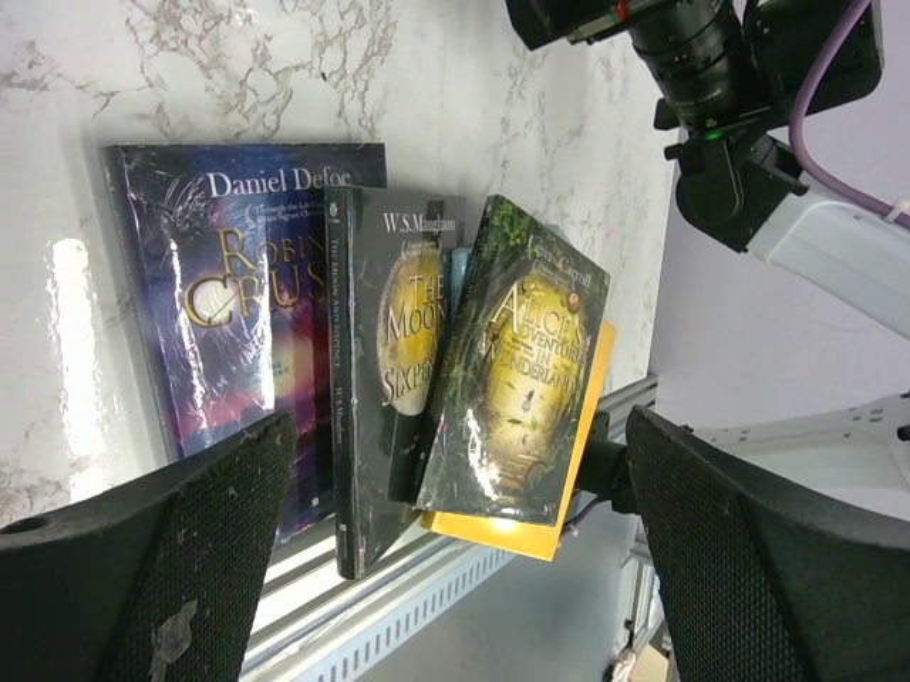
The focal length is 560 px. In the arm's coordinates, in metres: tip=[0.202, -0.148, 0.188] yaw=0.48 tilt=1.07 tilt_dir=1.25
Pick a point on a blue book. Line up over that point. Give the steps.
Blue book: at (222, 223)
Where the gripper would land: (172, 339)
Offset right in the image ≈ 0.027 m
Offset up in the image ≈ 0.050 m
Image right, in the arm's axes = (cos(yaw), sin(yaw)) = (cos(0.48), sin(0.48)) = (0.887, 0.462)
Image up, in the arm's axes = (-sin(yaw), cos(yaw)) = (-0.462, 0.887)
Move = offset right * image right + offset up * image up = 0.027 * (0.887, 0.462) + 0.050 * (-0.462, 0.887) = (0.001, 0.057) m
Target = tip + move = (0.202, -0.148) + (0.001, 0.057) = (0.203, -0.091) m
Length of the move = sqrt(0.001^2 + 0.057^2) = 0.057 m
Lined up already (within 0.02 m)? 0.057 >= 0.02, so no
